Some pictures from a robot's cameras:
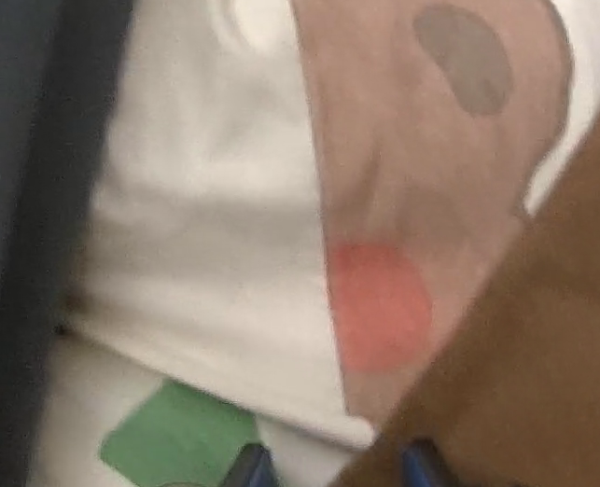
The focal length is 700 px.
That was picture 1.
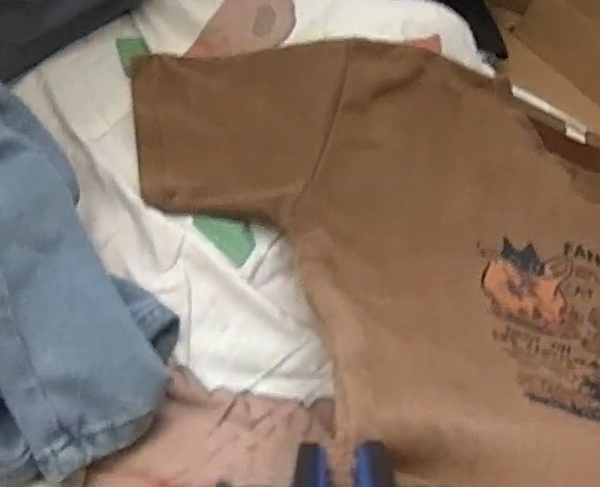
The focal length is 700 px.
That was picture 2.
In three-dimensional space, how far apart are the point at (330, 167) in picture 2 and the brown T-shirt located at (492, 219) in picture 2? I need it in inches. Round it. 6
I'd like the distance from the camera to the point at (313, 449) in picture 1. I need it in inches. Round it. 6
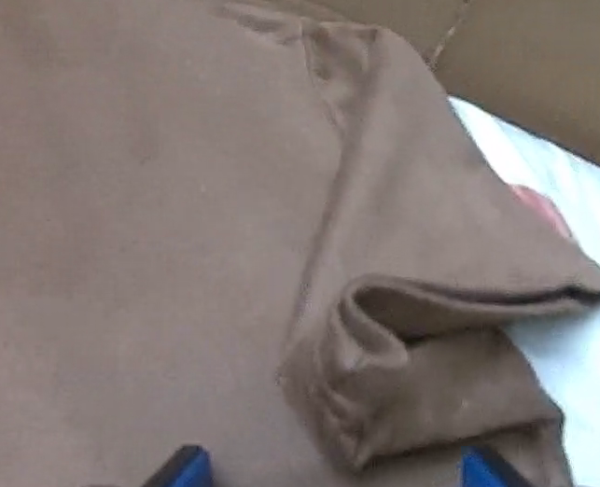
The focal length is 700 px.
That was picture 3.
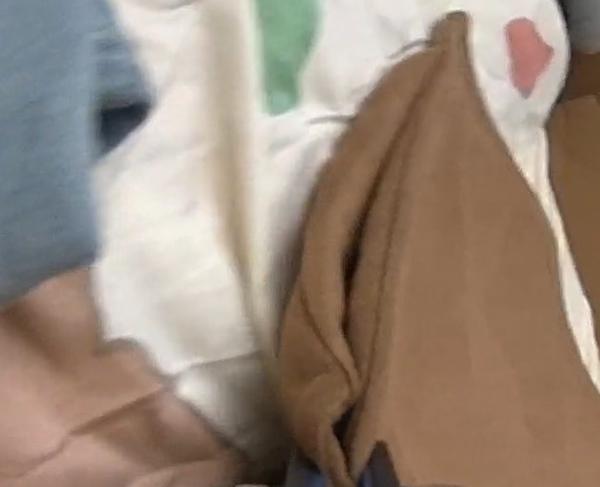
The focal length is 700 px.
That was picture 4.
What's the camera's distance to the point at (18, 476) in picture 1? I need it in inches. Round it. 6
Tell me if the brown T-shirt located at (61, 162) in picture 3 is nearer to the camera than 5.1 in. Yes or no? No.
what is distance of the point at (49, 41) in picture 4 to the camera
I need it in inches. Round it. 4
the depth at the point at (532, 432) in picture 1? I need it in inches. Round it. 6
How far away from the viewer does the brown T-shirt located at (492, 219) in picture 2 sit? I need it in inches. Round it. 24
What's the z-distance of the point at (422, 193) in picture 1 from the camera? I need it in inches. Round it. 7
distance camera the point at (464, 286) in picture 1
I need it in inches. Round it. 7
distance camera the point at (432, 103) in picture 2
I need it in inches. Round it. 26
